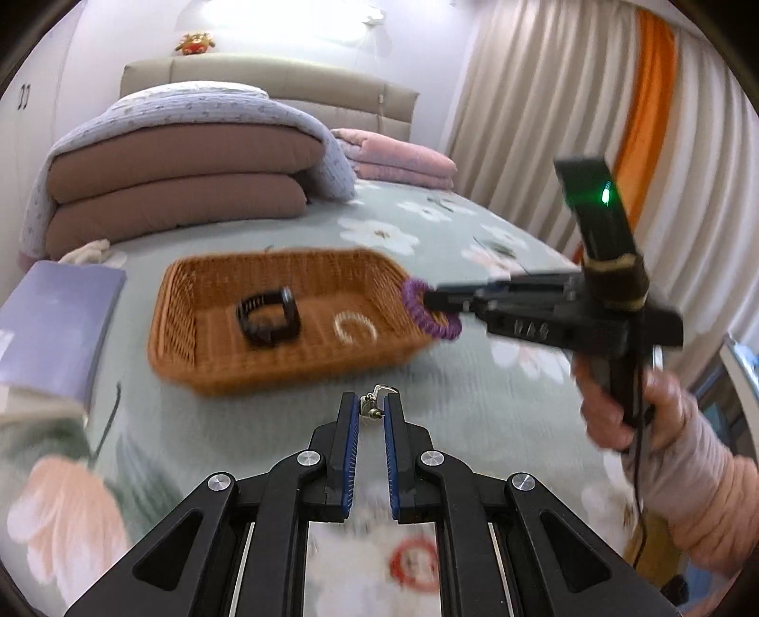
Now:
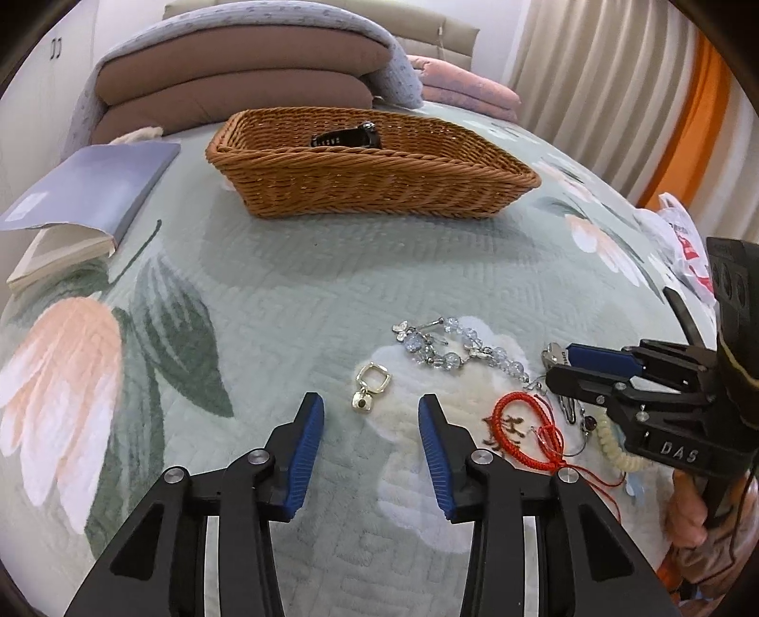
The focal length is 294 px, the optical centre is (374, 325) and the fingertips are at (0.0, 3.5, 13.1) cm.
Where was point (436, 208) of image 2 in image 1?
[353, 371]
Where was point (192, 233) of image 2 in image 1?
[150, 408]
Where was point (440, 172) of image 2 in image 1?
[349, 362]
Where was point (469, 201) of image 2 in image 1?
[382, 361]
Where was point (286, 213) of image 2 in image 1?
[224, 394]
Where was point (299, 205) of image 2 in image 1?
[234, 389]
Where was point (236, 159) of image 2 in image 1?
[173, 375]
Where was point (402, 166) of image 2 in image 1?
[315, 367]
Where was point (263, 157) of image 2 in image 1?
[197, 373]
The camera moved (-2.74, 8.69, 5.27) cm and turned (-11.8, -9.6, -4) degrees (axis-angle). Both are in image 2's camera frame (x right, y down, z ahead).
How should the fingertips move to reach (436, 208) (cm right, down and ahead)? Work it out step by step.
Same point in image 1: (353, 371)
Lens distortion: too large to triangulate
Estimated depth ≈ 23.8 cm
Right of the camera ≈ 5.5 cm
Down from the camera ≈ -10.2 cm
Offset = (right, down, depth) - fingertips = (5.5, -10.2, 23.8) - (0.0, 3.5, 13.1) = (5.5, -13.7, 10.7) cm
Between the fingers? no
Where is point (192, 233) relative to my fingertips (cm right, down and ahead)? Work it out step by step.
Same point in image 1: (150, 408)
Lens distortion: too large to triangulate
Estimated depth ≈ 18.6 cm
Right of the camera ≈ -13.9 cm
Down from the camera ≈ -7.0 cm
Offset = (right, down, depth) - fingertips = (-13.9, -7.0, 18.6) - (0.0, 3.5, 13.1) = (-13.9, -10.5, 5.5) cm
Between the fingers? no
